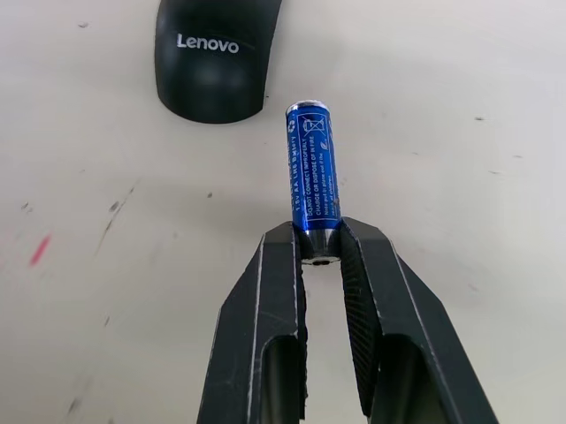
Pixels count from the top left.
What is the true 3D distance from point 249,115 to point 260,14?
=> 43 millimeters
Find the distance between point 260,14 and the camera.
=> 148 millimeters
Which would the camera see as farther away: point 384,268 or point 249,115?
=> point 249,115
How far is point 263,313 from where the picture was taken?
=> 62 millimeters
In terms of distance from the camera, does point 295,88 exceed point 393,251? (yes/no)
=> yes
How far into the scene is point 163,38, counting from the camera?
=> 144 millimeters
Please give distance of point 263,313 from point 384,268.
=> 26 millimeters
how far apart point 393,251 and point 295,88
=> 109 millimeters
